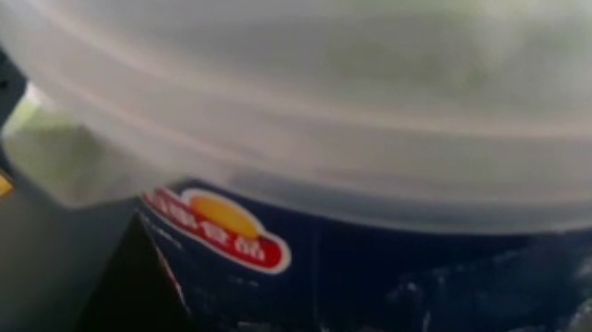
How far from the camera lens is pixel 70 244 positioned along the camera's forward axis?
1.053 ft

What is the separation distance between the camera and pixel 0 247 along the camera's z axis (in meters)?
0.324

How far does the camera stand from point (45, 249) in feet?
1.051

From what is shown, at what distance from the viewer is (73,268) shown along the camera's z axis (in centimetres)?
31.3

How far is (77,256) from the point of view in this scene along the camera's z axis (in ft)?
1.039
